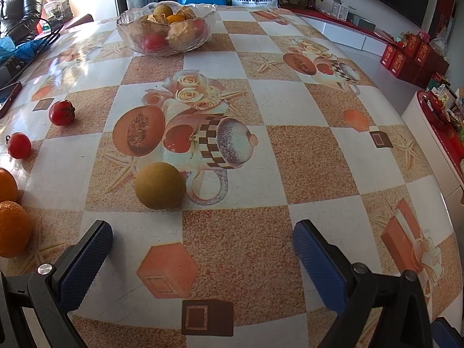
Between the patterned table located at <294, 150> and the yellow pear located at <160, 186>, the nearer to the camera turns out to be the yellow pear.
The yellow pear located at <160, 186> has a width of 27 mm.
